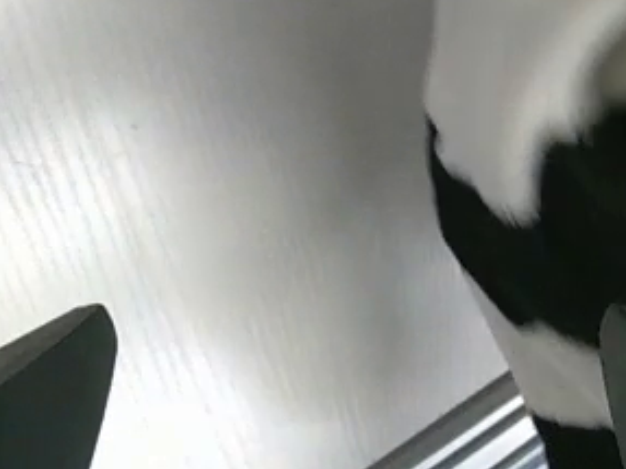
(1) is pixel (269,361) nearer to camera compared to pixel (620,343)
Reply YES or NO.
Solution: NO
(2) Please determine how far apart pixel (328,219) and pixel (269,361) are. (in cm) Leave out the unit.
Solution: 6.5
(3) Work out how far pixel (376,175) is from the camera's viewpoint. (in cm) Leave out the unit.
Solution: 36.2
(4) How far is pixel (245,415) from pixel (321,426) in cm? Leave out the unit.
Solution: 4.5
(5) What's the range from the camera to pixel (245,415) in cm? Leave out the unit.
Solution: 36.7
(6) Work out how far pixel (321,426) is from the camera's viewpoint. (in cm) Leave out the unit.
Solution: 39.6
